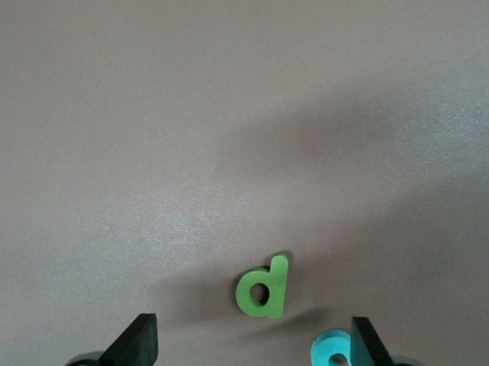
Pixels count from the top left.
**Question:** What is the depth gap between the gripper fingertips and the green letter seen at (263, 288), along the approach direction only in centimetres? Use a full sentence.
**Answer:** In the gripper's forward direction, the gap from the tips to the green letter seen at (263, 288) measures 0.8 centimetres.

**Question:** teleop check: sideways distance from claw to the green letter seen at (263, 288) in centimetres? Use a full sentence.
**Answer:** The left/right displacement of the green letter seen at (263, 288) relative to the tool tip is 0.4 centimetres right.

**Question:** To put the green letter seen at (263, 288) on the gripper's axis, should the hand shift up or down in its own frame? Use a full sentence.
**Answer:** For pointing at the green letter seen at (263, 288), the required vertical shift in the gripper's own frame is up.

